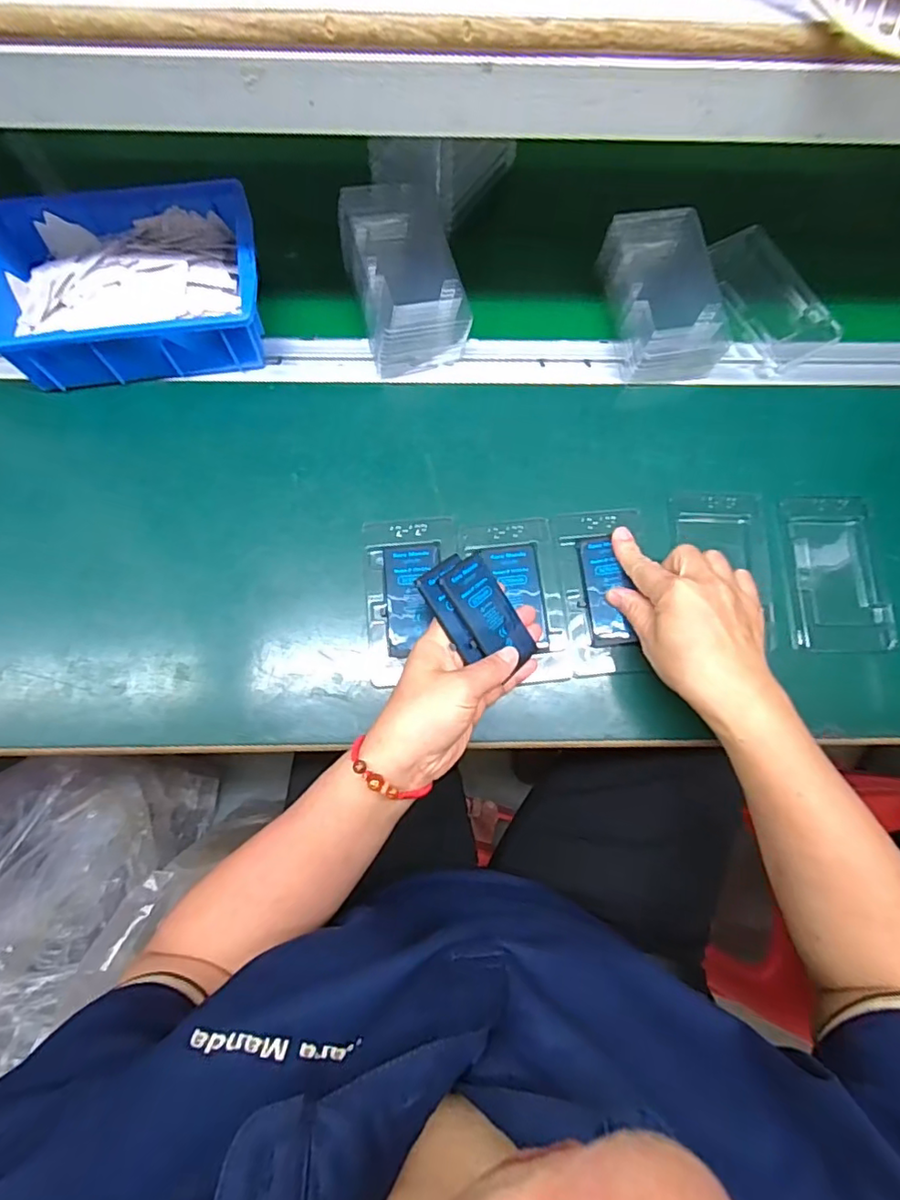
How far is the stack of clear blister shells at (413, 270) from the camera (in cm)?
47.5
